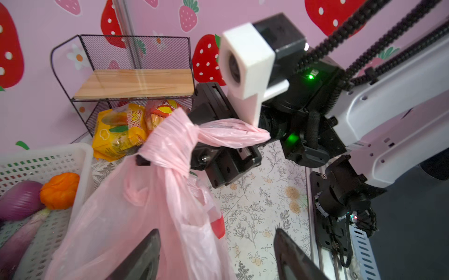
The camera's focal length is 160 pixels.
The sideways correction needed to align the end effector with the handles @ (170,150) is three centimetres to the left.
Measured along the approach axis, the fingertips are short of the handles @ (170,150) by four centimetres.
